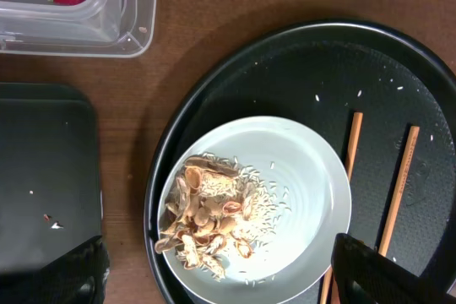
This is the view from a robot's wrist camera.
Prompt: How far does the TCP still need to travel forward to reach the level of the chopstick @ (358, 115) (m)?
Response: It's 0.196 m.

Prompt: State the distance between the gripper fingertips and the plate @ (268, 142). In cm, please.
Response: It's 17.8 cm.

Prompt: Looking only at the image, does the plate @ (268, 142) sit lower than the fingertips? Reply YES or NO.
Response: NO.

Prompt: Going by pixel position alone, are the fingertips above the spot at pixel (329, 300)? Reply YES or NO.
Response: YES.

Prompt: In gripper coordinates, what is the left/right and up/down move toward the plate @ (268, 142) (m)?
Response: It's 0.043 m to the right and 0.034 m down in the gripper's frame.

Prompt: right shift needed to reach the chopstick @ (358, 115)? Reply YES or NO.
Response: YES

